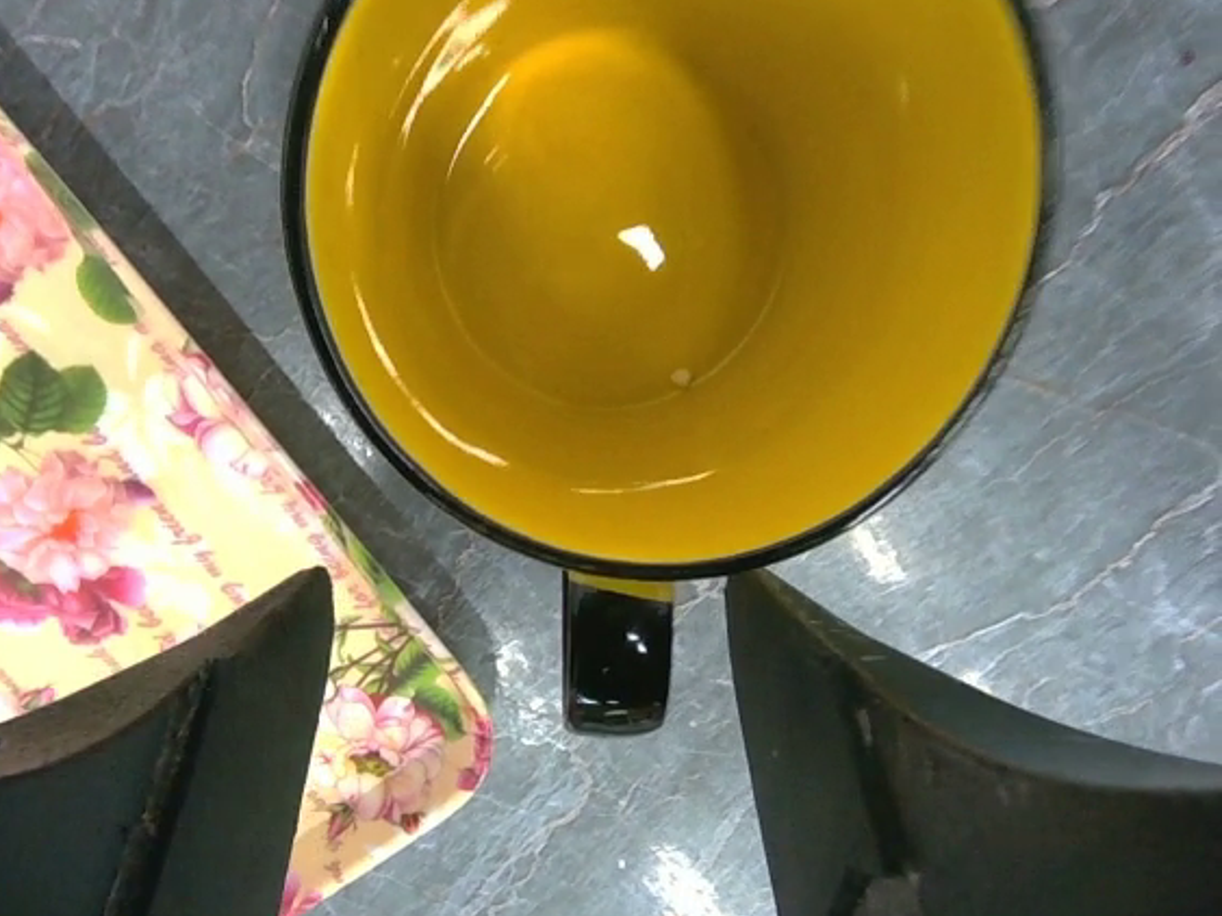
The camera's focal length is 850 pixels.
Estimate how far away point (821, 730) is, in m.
0.101
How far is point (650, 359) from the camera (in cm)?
16.6
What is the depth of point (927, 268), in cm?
11.2
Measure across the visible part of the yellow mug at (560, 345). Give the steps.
Real span: about 8.1 cm
Edge pixels: (317, 345), (1006, 345)
Span in the image = 1006 - 317 = 689 px
